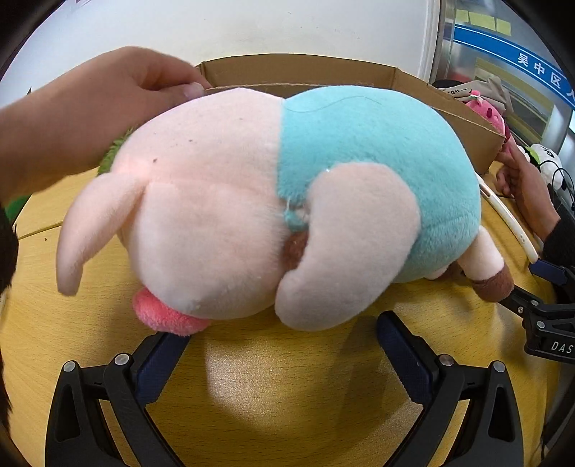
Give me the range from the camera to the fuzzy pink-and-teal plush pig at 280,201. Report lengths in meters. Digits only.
0.057
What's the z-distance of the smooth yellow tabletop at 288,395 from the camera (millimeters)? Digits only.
89
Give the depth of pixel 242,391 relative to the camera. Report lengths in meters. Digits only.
0.089
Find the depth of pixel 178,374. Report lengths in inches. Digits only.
3.6
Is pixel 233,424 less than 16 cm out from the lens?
yes
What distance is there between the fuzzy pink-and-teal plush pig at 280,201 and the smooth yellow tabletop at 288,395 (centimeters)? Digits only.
8.9
